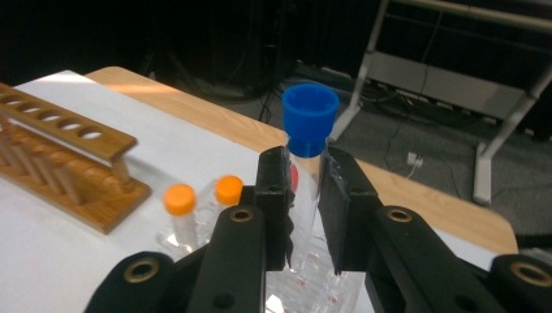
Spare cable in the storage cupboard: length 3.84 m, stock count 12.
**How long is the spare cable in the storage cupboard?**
3.84 m

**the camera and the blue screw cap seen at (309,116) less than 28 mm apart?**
nope

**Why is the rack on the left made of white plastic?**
It isn't, it looks like brown wood

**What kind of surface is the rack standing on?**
It's on a table with a white covering and a light wood edge.

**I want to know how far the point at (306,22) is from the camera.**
2007 mm

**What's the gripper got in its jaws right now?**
A clear tube with a blue top

